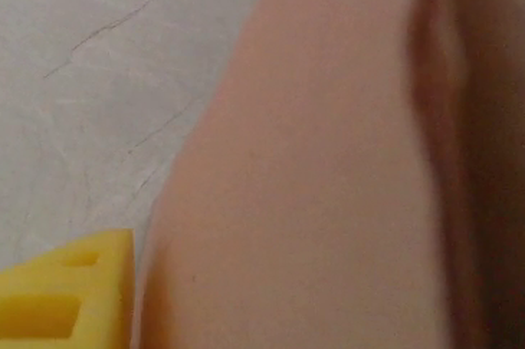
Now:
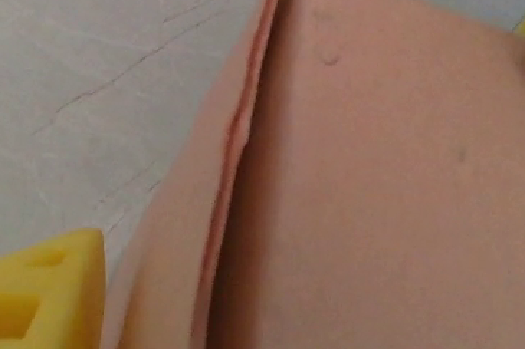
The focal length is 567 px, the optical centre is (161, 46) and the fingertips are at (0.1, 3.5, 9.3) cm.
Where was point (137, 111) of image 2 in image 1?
[167, 44]
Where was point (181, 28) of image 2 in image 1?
out of view
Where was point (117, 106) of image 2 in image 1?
[143, 40]
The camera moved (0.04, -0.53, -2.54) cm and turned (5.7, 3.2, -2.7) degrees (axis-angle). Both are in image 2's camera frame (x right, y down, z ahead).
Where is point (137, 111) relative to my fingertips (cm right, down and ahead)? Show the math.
Same point in image 1: (167, 44)
Lens distortion: small
With the camera's turn undone = (167, 44) rotated by (-5.7, -3.2, 2.7) degrees = (134, 100)
Disparity in y = 100 − 111 = -11 px
Pixels from centre = 100 − 46 = 54 px
Depth = (focal length × move down − pixels from centre × move ahead) ÷ disparity = (567 × (-0.53) − 54 × (-2.54)) ÷ (-11) = (-300.51 − (-137.16)) ÷ (-11) = -163.35 ÷ (-11) = 14.8 cm
Right of the camera = (x − centre x) × depth ÷ focal length = (137 − 161) × 14.8 ÷ 567 = -0.6 cm
Down from the camera = (y − centre y) × depth ÷ focal length = (111 − 46) × 14.8 ÷ 567 = 1.7 cm
Offset = (right, down, depth) − fingertips = (-0.6, 1.7, 14.8) − (0.1, 3.5, 9.3) = (-0.7, -1.8, 5.5) cm
Would closing now pinch that exact spot? no
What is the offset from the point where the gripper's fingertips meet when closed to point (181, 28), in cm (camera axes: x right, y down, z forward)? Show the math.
Same point in image 1: out of view, so can't triangulate
Estimated depth ≈ 17.8 cm
Right of the camera = (x − centre x) × depth ÷ focal length = (181 − 161) × 17.8 ÷ 567 = 0.6 cm
Down from the camera = (y − centre y) × depth ÷ focal length = (28 − 46) × 17.8 ÷ 567 = -0.6 cm
Offset = (right, down, depth) − fingertips = (0.6, -0.6, 17.8) − (0.1, 3.5, 9.3) = (0.5, -4.1, 8.5) cm
Would closing now pinch that exact spot? no
